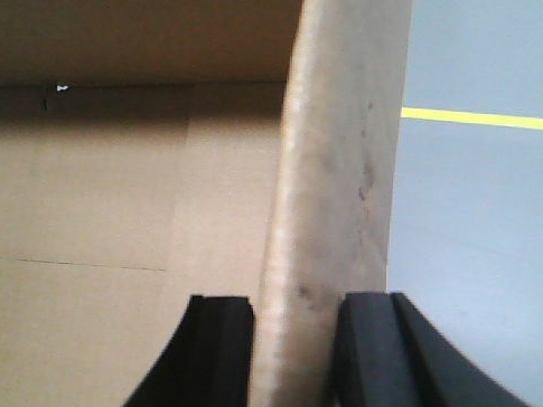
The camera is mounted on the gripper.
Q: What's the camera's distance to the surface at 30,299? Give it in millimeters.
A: I'd estimate 371 millimeters.
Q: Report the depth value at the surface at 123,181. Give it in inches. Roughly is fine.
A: The surface at 123,181 sits about 15 inches away.
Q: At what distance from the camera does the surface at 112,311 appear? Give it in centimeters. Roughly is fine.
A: Roughly 35 centimeters from the viewpoint.
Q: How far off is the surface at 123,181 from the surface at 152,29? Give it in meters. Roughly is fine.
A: They're about 0.11 meters apart.
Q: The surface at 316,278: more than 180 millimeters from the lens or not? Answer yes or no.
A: no
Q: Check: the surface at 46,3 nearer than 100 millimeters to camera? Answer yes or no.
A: no
